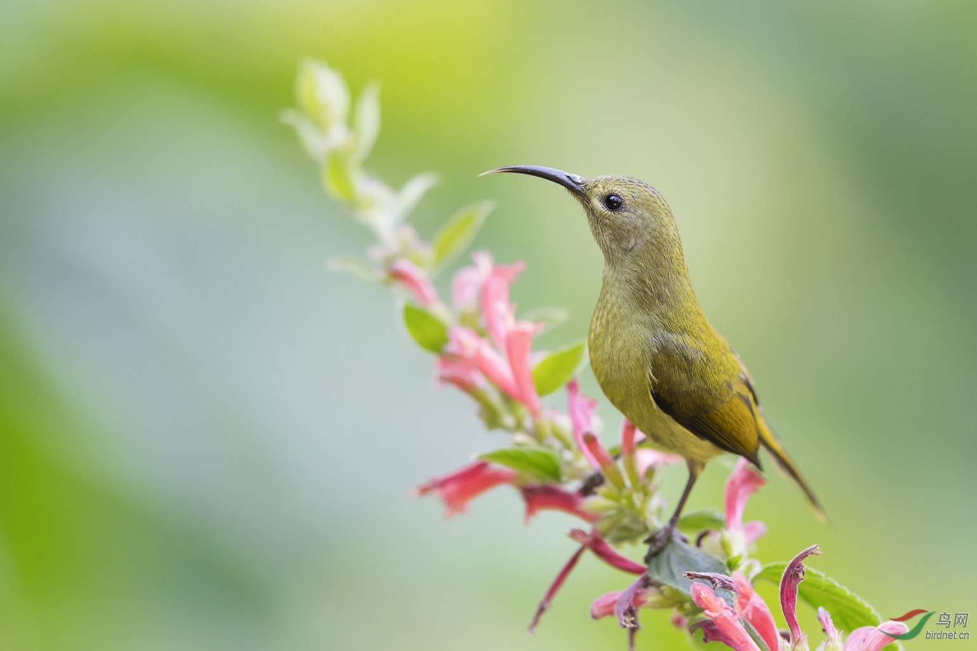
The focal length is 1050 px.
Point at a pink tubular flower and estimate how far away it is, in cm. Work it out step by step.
Location: (465, 485)
Edge pixels: (415, 496), (514, 470)
Size in the image = sqrt((514 - 415)**2 + (496 - 470)**2) = 102 px
True size ~ 2.3 cm
Distance = focal length * true size / size in the image = 1050 * 2.3 / 102 = 23.7 cm
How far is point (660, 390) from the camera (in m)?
0.207
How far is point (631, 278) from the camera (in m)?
0.211
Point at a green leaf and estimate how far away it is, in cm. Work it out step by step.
Location: (828, 597)
Edge pixels: (764, 565), (880, 623)
Size in the image = sqrt((880 - 764)**2 + (623 - 565)**2) = 130 px
True size ~ 2.4 cm
Distance = focal length * true size / size in the image = 1050 * 2.4 / 130 = 19.4 cm
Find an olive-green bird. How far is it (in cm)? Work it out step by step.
Location: (664, 338)
Edge pixels: (583, 177), (823, 517)
Size in the image = sqrt((823 - 583)**2 + (517 - 177)**2) = 416 px
True size ~ 8.3 cm
Distance = focal length * true size / size in the image = 1050 * 8.3 / 416 = 20.9 cm
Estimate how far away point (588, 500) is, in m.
0.213
